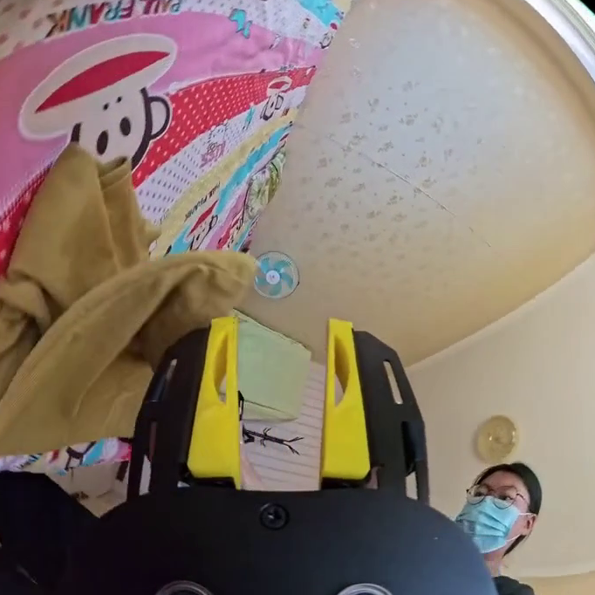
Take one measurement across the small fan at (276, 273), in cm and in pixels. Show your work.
Physical span ≈ 36.5 cm
Edge pixels: (276, 251), (276, 299)
Apparent span = 299 - 251 = 48 px
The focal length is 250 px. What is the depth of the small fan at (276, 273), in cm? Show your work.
Depth = focal length × physical span / apparent span = 250 × 36.5 / 48 = 190.1 cm
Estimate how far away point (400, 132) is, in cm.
104.4
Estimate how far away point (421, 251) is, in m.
1.651
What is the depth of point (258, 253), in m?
2.014
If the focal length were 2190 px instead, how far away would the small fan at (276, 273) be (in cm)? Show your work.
Depth = focal length × physical span / apparent span = 2190 × 36.5 / 48 = 1665.3 cm
